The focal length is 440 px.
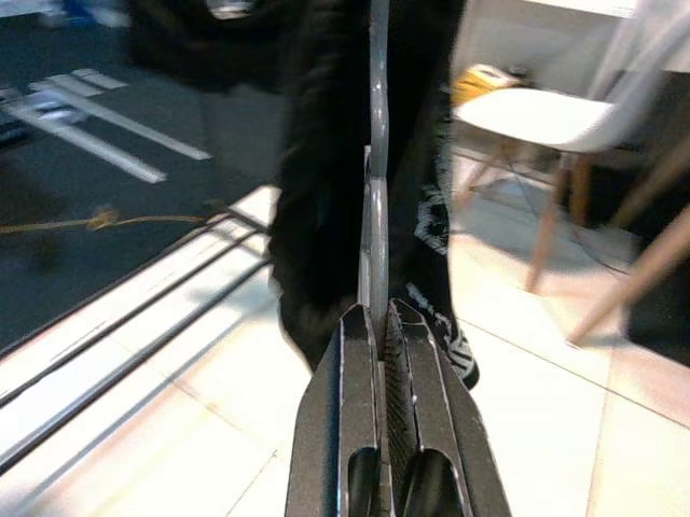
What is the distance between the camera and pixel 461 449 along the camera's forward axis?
6.6 centimetres

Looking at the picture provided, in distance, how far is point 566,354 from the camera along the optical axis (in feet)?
3.837

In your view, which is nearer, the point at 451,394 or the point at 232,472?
the point at 451,394

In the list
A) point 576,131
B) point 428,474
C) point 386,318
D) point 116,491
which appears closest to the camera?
point 428,474

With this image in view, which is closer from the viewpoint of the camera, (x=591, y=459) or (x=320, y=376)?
(x=320, y=376)

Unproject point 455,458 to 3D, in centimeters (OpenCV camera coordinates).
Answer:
(1.6, 3.0, 6.4)

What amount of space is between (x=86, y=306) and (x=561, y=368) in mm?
1214

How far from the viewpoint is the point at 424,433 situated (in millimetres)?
66

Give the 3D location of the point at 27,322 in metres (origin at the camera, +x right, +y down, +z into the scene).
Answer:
(-0.736, 0.151, 1.005)

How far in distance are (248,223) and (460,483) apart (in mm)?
1168

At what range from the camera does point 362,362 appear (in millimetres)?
79

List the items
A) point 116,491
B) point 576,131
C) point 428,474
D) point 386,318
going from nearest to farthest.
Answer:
point 428,474, point 386,318, point 116,491, point 576,131

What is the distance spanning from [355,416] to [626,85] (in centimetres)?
109.1

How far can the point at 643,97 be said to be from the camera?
948 millimetres

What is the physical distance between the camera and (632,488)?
0.910 metres

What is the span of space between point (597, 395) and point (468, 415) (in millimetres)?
1220

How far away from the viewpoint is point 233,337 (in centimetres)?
107.5

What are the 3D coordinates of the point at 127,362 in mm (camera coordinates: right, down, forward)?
(-487, 236, 972)

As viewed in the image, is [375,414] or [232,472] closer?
[375,414]

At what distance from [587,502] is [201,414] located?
0.819 m

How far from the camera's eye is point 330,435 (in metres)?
0.068

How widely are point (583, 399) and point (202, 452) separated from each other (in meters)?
0.902

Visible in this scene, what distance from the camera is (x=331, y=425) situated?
0.227 ft
